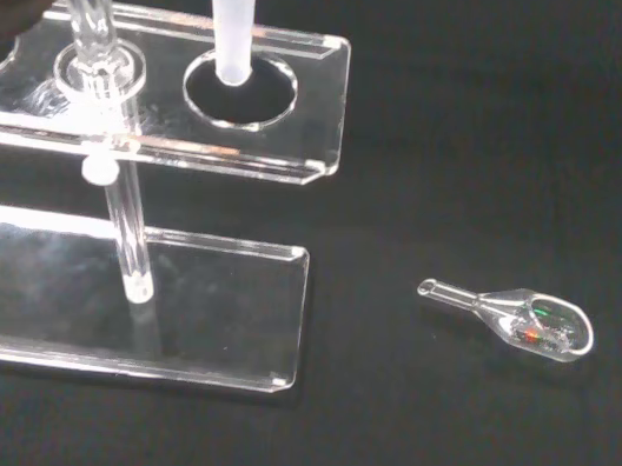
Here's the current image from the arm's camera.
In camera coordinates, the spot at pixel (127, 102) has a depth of 28.0 centimetres.
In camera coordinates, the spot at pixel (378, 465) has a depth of 39.8 centimetres.
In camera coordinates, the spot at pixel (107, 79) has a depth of 28.4 centimetres.
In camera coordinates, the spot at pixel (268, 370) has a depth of 42.1 centimetres.
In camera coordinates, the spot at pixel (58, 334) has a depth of 41.8 centimetres.
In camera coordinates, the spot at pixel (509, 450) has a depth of 41.2 centimetres.
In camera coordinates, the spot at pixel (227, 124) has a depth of 27.8 centimetres.
